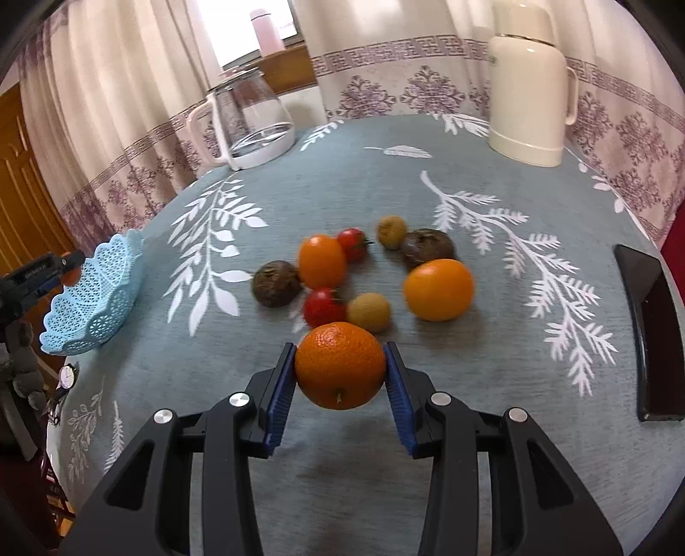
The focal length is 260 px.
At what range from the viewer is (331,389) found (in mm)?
96

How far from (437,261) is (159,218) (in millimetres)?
476

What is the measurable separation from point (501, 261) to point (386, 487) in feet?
0.56

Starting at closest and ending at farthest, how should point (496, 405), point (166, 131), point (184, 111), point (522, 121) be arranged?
point (496, 405) → point (522, 121) → point (184, 111) → point (166, 131)

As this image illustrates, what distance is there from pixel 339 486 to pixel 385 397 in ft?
0.18

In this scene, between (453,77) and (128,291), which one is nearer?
(128,291)

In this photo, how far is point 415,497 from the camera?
0.09 metres

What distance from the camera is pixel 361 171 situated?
1.024ft

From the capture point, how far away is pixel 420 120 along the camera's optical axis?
1.346 ft

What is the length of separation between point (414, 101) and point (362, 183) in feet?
1.19

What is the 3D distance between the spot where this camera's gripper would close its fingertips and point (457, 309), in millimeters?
73

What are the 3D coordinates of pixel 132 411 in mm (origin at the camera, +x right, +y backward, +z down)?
(-180, -154, 112)

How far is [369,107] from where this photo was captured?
1.661 ft

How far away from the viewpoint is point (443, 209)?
0.743 ft

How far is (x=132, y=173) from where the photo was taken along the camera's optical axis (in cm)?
76.6

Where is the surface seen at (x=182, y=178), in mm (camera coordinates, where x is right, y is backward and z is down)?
(-519, -705, -339)

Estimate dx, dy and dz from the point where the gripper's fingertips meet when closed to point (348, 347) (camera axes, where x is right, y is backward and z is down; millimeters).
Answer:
(2, 31, -12)

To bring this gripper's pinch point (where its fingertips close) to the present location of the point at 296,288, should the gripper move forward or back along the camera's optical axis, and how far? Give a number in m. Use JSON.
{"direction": "forward", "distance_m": 0.068}

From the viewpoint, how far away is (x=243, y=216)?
31.2 centimetres

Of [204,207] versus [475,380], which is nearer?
[475,380]

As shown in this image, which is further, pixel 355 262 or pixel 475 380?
pixel 355 262

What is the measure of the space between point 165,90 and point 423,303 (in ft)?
2.80

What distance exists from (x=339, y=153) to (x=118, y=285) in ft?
1.12

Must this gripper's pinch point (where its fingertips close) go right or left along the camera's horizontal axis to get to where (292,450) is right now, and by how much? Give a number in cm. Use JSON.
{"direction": "left", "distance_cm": 2.7}

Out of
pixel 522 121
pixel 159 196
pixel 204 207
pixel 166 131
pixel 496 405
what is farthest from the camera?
pixel 159 196

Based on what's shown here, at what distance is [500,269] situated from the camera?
169mm

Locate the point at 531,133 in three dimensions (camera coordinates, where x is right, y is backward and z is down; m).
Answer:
(0.251, -0.235, -0.196)
